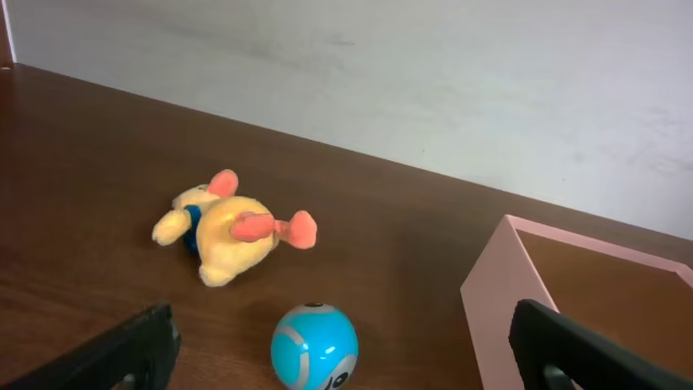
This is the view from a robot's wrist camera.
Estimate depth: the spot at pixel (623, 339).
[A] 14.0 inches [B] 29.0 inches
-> A
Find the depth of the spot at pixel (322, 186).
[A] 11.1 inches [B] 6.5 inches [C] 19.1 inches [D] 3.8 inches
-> C
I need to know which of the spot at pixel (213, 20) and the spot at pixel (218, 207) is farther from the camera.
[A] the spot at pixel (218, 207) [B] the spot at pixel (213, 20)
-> B
